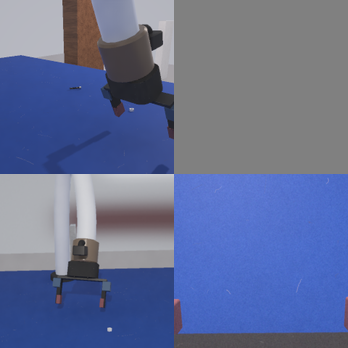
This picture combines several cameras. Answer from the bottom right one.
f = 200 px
Input: what depth is pixel (246,197) at
[centimeters] Format: JSON
Output: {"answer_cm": 17.4}
Input: what depth is pixel (214,312) at
[centimeters] Format: JSON
Output: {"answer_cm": 15.0}
Input: what depth is pixel (318,325) at
[centimeters] Format: JSON
Output: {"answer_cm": 15.0}
